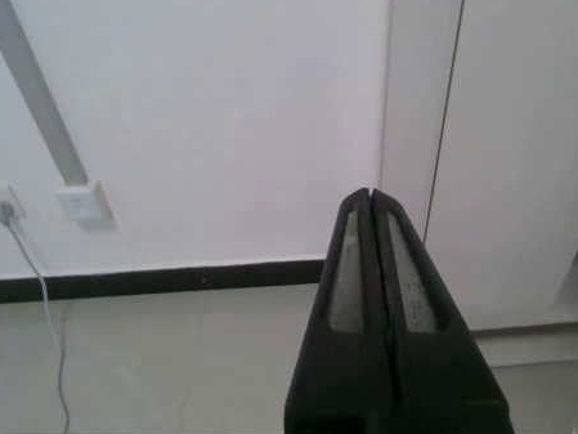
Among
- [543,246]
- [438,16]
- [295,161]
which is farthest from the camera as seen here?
[295,161]

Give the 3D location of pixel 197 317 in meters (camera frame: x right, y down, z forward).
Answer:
(-0.179, 0.198, 0.846)

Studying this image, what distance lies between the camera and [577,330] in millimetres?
759

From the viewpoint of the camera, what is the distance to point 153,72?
0.641 m

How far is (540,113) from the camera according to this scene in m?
0.419

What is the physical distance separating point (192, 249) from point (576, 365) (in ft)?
2.521

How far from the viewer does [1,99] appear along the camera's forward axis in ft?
2.174

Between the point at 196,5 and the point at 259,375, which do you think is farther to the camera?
the point at 259,375

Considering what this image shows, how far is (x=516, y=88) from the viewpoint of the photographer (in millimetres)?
401

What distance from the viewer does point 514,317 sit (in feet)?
2.100

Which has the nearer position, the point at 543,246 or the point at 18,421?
the point at 543,246

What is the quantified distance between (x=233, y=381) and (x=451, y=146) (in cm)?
55.5

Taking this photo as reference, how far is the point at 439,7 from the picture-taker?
0.371m

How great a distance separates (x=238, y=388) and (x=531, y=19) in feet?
2.255

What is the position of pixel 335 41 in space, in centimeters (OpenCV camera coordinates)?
(6.8, -25.9, 61.5)

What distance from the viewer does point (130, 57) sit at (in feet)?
2.066

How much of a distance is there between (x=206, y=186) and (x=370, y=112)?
1.012ft

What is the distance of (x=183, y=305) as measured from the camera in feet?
2.846

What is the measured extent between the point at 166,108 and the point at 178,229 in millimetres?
235

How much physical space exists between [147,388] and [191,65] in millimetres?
547

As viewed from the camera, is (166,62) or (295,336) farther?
(295,336)

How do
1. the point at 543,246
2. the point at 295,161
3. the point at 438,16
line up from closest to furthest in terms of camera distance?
the point at 438,16 < the point at 543,246 < the point at 295,161

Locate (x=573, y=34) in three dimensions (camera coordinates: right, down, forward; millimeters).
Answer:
(271, -175, 371)
